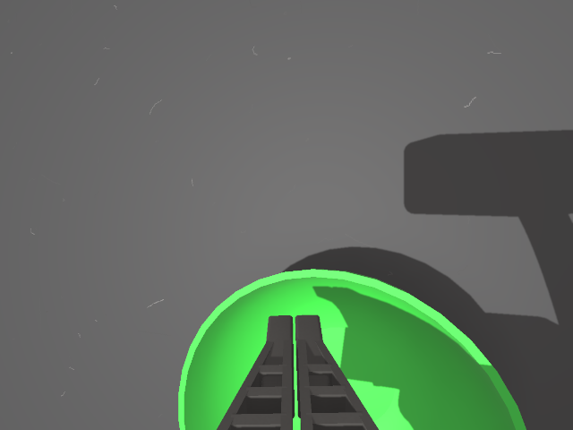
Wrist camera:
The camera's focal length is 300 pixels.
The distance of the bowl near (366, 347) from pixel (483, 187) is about 10.1 cm.
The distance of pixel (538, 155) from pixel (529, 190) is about 1.6 cm.
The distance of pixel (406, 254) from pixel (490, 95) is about 8.7 cm.
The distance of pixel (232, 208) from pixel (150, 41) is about 13.0 cm.
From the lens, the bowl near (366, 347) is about 16.3 cm away.
